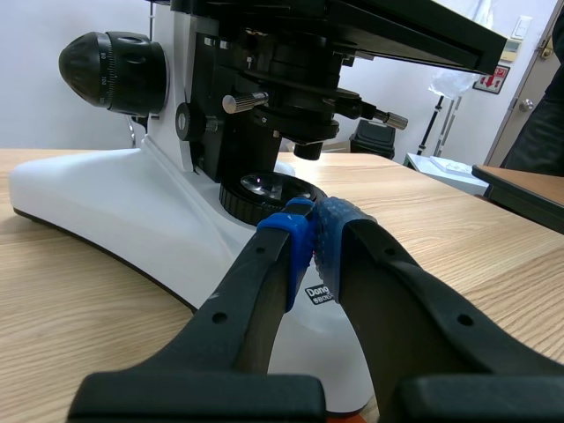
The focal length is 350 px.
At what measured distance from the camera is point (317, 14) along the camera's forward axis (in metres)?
0.109

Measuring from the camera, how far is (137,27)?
46.24 inches

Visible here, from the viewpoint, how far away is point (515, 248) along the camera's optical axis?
43.7 cm

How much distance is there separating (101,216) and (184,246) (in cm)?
7.2

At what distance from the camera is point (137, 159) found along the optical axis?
0.865 ft

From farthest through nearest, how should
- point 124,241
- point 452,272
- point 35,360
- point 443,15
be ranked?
1. point 452,272
2. point 124,241
3. point 35,360
4. point 443,15

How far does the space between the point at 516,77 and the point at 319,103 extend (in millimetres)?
2547

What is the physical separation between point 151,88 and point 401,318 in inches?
8.76

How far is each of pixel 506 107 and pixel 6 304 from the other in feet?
8.744

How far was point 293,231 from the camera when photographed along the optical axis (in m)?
0.106

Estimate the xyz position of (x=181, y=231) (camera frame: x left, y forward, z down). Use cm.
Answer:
(5.8, 19.4, 0.8)

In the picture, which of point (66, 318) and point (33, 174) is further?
point (33, 174)

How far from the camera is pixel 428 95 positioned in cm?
215.9

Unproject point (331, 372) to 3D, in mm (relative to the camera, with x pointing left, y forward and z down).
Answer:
(-21, 157, 70)

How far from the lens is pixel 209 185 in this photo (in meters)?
0.220

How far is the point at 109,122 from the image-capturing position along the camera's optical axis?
4.143 feet

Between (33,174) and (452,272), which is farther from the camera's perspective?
(452,272)

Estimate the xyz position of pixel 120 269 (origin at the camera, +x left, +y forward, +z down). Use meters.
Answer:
(0.115, 0.242, 0.036)

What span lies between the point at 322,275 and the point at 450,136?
2.422 m

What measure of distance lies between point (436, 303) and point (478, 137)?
2.589 meters

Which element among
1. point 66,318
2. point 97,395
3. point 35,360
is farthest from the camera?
point 66,318

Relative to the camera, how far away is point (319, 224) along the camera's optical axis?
12.6 centimetres

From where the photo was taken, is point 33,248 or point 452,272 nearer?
point 33,248
